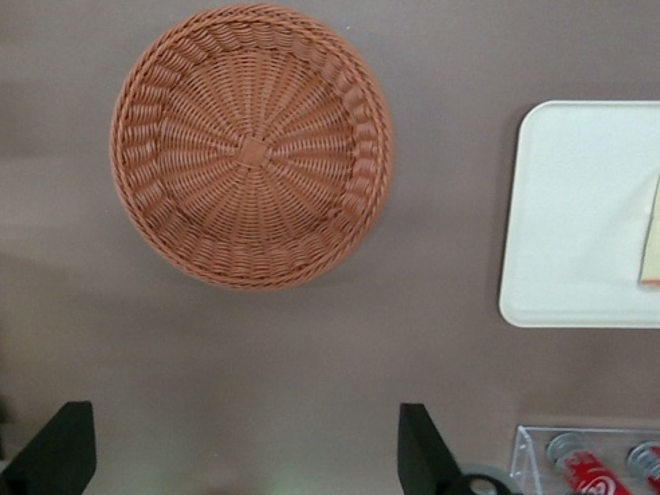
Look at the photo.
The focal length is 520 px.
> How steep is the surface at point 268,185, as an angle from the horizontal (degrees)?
2
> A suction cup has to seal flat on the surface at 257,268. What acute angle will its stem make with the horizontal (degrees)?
39
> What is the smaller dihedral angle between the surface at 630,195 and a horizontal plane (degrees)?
1
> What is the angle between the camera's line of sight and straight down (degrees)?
17
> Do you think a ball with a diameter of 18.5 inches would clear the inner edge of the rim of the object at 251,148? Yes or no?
No
